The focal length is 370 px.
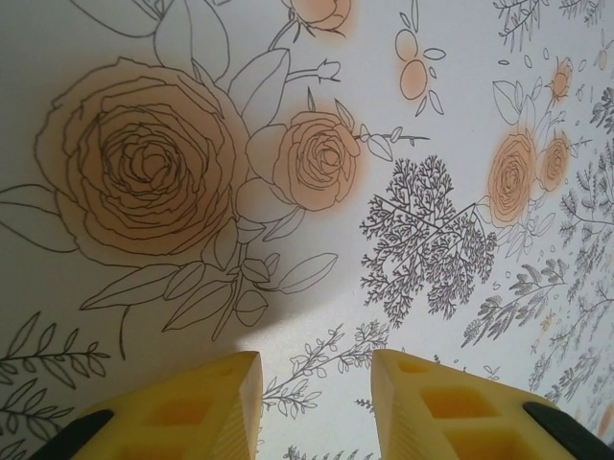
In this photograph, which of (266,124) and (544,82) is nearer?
(266,124)

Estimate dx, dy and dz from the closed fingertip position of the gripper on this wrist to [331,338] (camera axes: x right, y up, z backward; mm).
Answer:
(5, 1, -21)

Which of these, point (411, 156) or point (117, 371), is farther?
point (411, 156)

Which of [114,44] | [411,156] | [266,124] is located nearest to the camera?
[114,44]

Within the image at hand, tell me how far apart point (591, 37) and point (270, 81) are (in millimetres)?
184

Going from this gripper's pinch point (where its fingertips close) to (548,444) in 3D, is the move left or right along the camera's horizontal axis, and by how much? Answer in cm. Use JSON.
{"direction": "right", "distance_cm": 3.2}

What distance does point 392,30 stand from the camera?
0.344 feet

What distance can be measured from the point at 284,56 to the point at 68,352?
0.256 feet

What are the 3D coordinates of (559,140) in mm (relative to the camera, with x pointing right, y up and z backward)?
(123, 45, -183)

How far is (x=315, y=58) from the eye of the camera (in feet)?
0.30

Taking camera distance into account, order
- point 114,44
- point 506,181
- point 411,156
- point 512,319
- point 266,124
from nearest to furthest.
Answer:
point 114,44 < point 266,124 < point 411,156 < point 506,181 < point 512,319

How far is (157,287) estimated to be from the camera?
0.263 feet

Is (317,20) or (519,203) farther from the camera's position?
(519,203)

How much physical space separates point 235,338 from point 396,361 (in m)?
0.04

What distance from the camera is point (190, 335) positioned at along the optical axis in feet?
0.28

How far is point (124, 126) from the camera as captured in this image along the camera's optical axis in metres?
0.07

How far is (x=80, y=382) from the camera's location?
0.244 feet

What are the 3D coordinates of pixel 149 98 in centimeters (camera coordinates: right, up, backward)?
(-3.1, 2.6, -7.2)

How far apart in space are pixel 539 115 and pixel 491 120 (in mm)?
40

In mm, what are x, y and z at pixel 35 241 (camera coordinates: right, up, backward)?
(-49, -2, -66)

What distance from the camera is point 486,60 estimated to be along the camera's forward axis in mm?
134

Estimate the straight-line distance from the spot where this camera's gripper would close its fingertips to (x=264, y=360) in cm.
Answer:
1.6

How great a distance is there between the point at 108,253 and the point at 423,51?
104 millimetres

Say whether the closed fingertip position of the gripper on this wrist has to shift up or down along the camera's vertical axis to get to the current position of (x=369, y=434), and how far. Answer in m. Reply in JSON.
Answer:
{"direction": "down", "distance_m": 0.041}

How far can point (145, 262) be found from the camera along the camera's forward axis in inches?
3.05

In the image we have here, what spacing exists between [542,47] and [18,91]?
0.18m

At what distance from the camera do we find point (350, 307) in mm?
117
